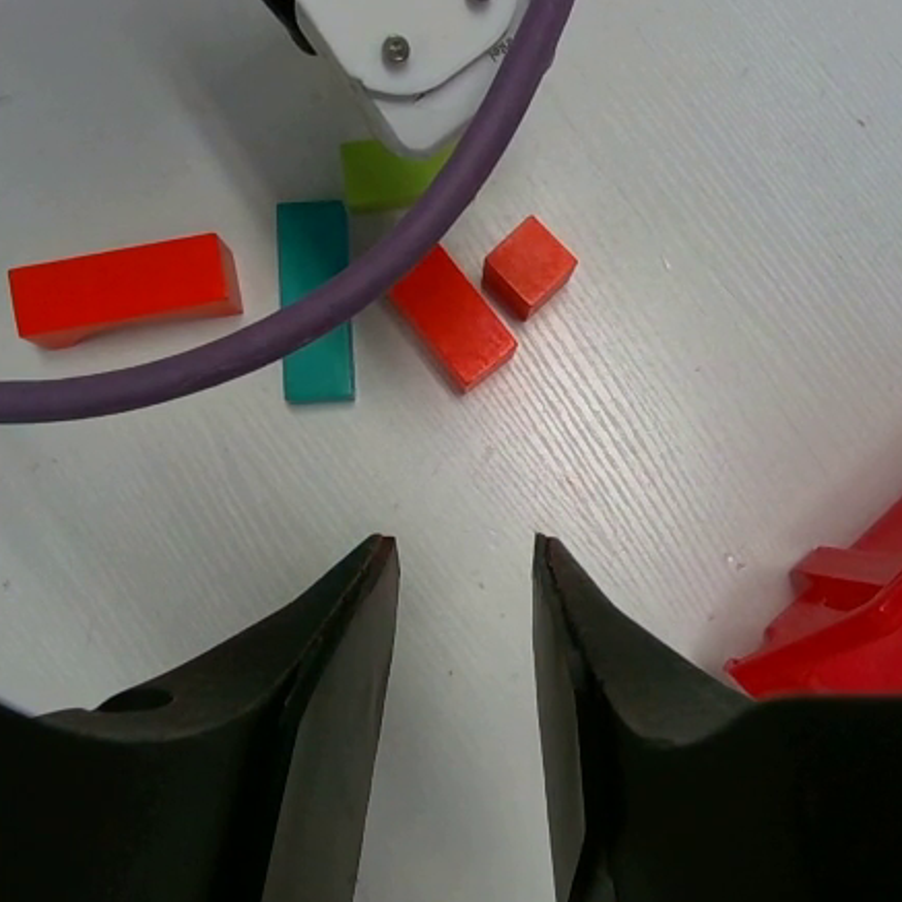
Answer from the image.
**Question:** What does the small red cube @ (527,267) measure across in centimetres?
**Answer:** 3.1 centimeters

**Question:** Does a 5.2 centimeters opening suffice to grasp the red block @ (69,300) across its width? Yes or no?
**Answer:** yes

**Question:** What is the maximum extent of the red block @ (69,300) in centimetres?
**Answer:** 7.8 centimeters

**Question:** What is the distance between the small red cube @ (527,267) and the teal bar @ (312,228), measured point to point in centimetres?
**Answer:** 8.3 centimeters

